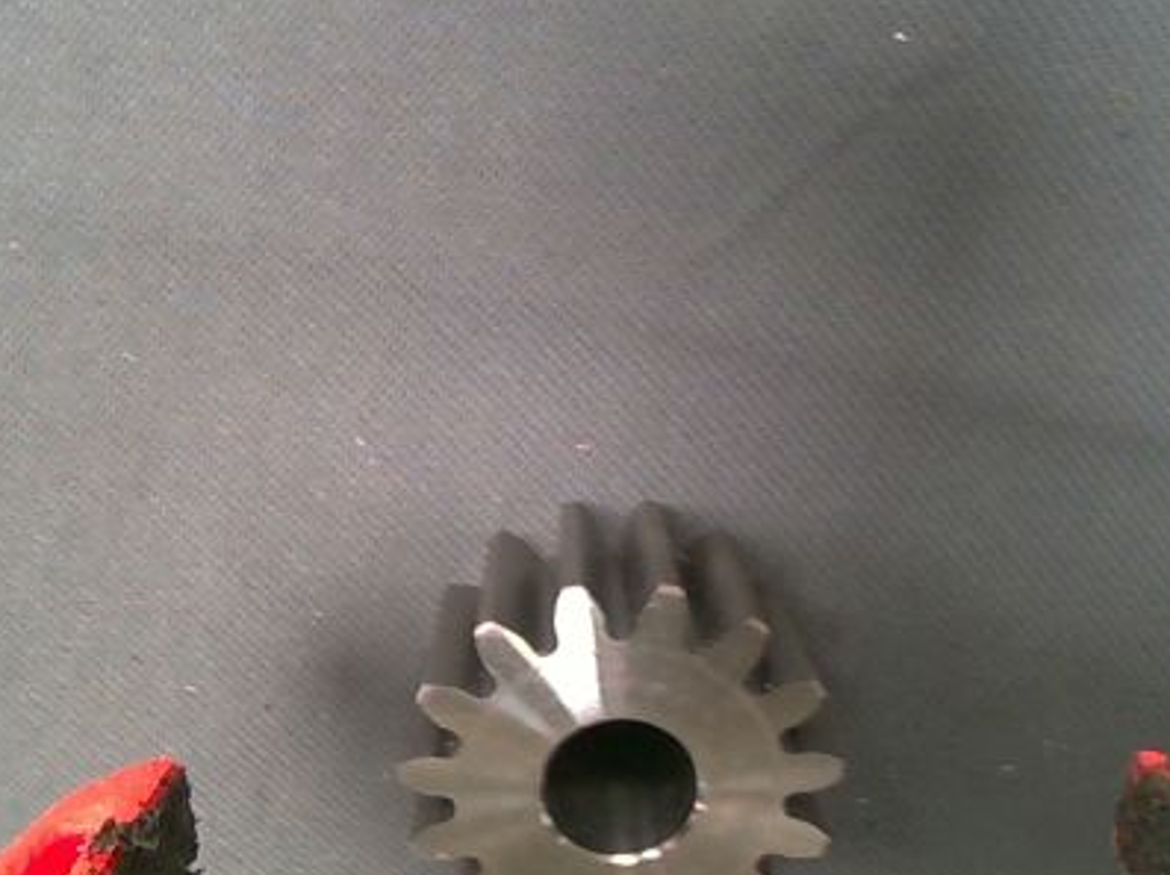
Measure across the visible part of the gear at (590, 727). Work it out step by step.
Physical size ≈ 4.1 cm
Endpoints: (421, 684), (823, 788)
Size in pixels = √((823 − 421)² + (788 − 684)²) = 415 px
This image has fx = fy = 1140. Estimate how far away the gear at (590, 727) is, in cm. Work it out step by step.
Distance = focal length × physical size ÷ size in pixels = 1140 × 4.1 ÷ 415 = 11.3 cm
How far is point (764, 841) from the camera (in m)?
0.12
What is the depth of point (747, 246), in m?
0.12
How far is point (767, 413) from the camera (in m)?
0.12
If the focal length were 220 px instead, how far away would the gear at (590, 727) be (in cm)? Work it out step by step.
Distance = focal length × physical size ÷ size in pixels = 220 × 4.1 ÷ 415 = 2.2 cm
